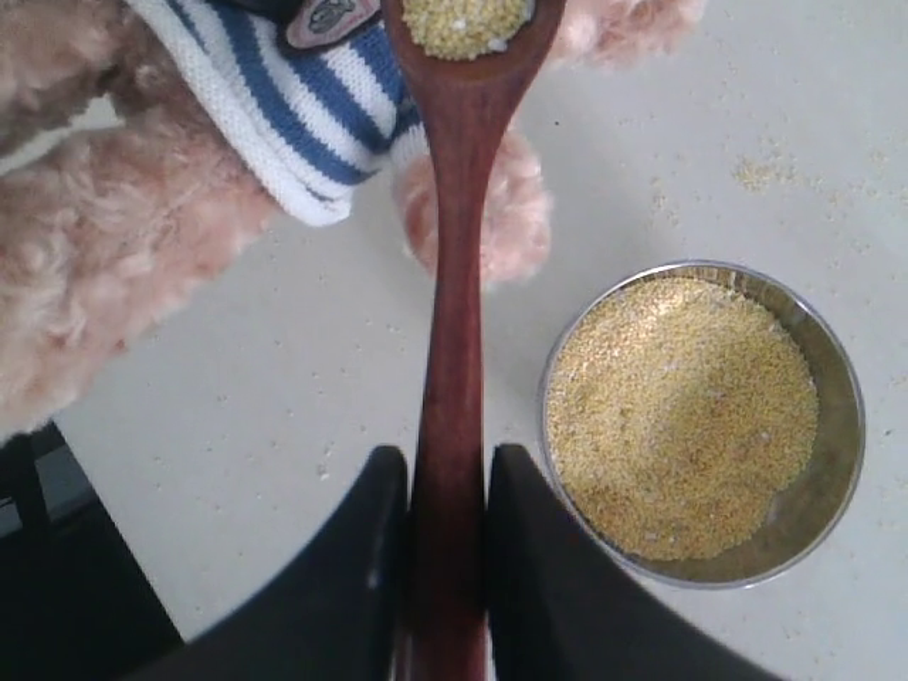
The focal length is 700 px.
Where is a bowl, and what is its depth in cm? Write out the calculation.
Position in the image: (812, 504)
Opposite edges: (596, 298), (812, 550)
Size in the image = sqrt((812 - 596)**2 + (550 - 298)**2) = 332 px
True size ~ 13.7 cm
Distance = focal length * true size / size in the image = 700 * 13.7 / 332 = 28.9 cm
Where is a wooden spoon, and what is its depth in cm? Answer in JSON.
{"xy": [468, 100], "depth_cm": 12.3}
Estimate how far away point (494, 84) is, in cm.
12.4
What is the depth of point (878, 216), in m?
0.38
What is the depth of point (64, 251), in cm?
18.4
